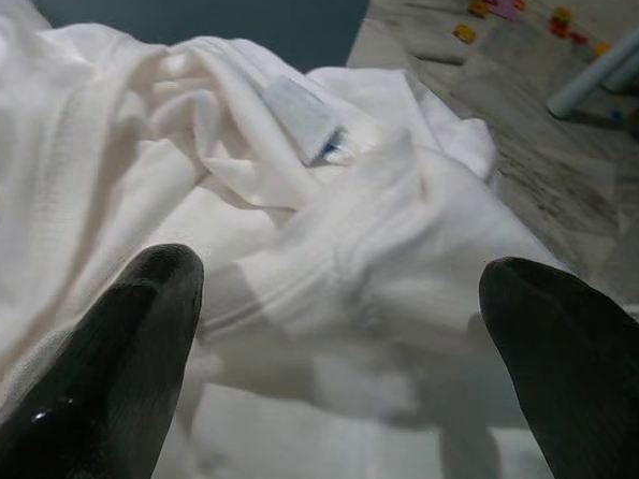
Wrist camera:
From where the picture was taken, pixel (x=234, y=109) is about 5.7 inches away.
Pixel (x=185, y=337) and pixel (x=199, y=194) differ in depth, and the closer of them is pixel (x=185, y=337).
Measured from the camera, pixel (x=461, y=306) is 4.4 inches away.
Of pixel (x=97, y=87) and pixel (x=261, y=59), the one with the larger depth is pixel (x=261, y=59).
The estimated depth of pixel (x=290, y=107) from the camera is 6.0 inches.
Taking depth into account, pixel (x=461, y=306) and pixel (x=234, y=109) are 3.7 inches apart.
